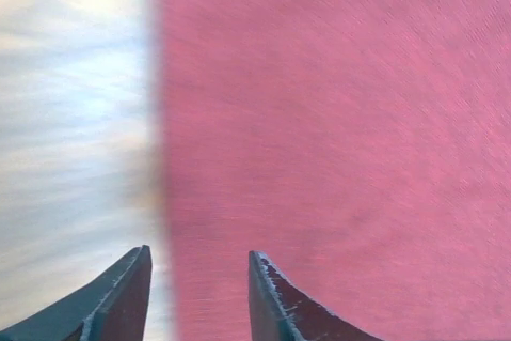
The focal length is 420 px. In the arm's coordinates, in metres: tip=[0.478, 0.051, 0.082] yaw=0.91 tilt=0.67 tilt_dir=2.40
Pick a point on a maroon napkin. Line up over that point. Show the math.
Maroon napkin: at (360, 103)
Spot straight below the gripper: (195, 213)
Gap right in the picture ~ 0.085 m
Gap up in the picture ~ 0.057 m
Picture right, in the arm's axes = (cos(yaw), sin(yaw)) = (cos(0.91), sin(0.91)) = (0.614, 0.790)
Picture up, in the arm's axes = (-sin(yaw), cos(yaw)) = (-0.790, 0.614)
Move = gap right * picture right + gap up * picture up = 0.085 * (0.614, 0.790) + 0.057 * (-0.790, 0.614) = (0.007, 0.102) m
Target = tip + move = (0.478, 0.051) + (0.007, 0.102) = (0.485, 0.153) m
Length of the move = sqrt(0.007**2 + 0.102**2) = 0.102 m
Already lined up (within 0.02 m)? 0.102 >= 0.02, so no
